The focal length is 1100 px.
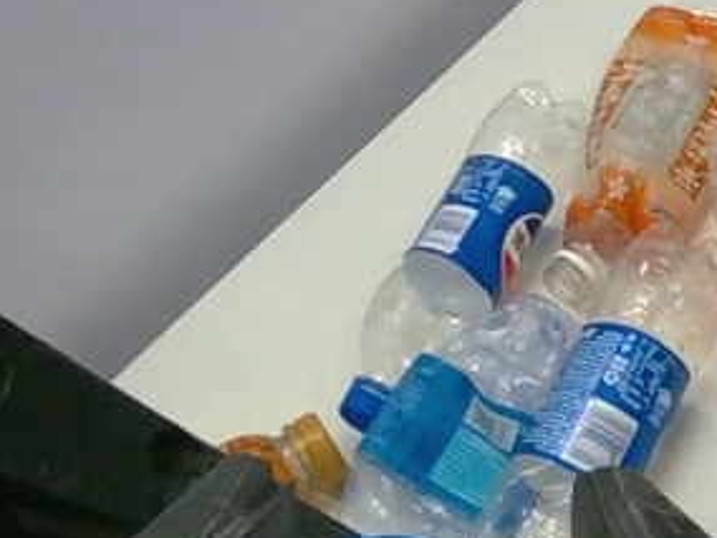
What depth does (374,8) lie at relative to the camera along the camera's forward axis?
31.11 inches

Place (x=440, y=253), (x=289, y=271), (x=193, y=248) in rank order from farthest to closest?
(x=193, y=248), (x=289, y=271), (x=440, y=253)

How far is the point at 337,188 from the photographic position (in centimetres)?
75.7

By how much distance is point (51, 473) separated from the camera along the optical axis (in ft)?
0.54

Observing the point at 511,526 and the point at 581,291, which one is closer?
the point at 511,526

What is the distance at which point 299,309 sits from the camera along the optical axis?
69.3 centimetres

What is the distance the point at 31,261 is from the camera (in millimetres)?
707

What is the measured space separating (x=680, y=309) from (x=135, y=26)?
376 mm

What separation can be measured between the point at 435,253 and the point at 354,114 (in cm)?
24.8

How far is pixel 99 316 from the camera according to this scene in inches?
29.60

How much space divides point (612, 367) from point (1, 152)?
15.31 inches

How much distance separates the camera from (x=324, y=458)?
561 mm

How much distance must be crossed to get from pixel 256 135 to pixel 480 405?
31.3 cm

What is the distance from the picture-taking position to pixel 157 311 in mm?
777

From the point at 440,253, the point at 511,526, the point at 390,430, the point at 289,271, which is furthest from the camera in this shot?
the point at 289,271

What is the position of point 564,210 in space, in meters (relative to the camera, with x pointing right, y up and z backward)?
(0.119, 0.033, -0.627)

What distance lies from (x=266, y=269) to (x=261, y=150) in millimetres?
95

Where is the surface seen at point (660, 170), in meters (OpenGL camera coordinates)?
(0.163, 0.053, -0.585)

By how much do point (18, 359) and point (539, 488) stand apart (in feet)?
1.19

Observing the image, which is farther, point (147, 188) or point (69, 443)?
point (147, 188)

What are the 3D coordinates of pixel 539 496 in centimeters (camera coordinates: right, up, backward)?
(8.3, -10.4, -49.3)

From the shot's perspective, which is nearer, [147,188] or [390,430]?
[390,430]

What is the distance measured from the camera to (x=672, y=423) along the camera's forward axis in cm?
52.6
